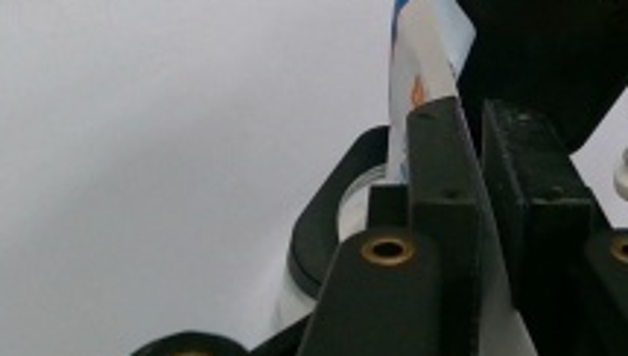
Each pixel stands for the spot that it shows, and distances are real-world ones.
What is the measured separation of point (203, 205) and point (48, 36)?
12.9 cm

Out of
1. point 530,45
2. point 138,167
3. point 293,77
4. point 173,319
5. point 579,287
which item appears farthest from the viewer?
point 293,77

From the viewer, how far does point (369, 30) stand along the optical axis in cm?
38.2

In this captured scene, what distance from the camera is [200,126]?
1.086 feet

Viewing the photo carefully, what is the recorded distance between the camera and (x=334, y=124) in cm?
34.2

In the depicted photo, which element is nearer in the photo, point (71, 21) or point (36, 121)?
point (36, 121)

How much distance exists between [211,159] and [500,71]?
15.7 cm

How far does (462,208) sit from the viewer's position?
7.9cm

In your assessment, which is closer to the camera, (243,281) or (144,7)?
(243,281)

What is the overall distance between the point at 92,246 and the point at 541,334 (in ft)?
0.804

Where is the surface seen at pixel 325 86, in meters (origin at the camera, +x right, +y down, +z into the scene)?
(0.008, -0.052, 0.355)

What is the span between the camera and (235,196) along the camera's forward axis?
1.025 feet

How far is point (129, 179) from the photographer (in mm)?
311

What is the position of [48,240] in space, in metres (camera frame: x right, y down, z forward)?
(-0.111, 0.026, 0.291)

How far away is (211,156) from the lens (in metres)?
0.323

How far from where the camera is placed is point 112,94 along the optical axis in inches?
13.17

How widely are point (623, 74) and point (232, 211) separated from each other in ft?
0.609

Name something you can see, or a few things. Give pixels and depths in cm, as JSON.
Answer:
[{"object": "cap", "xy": [550, 36], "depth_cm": 20.4}]
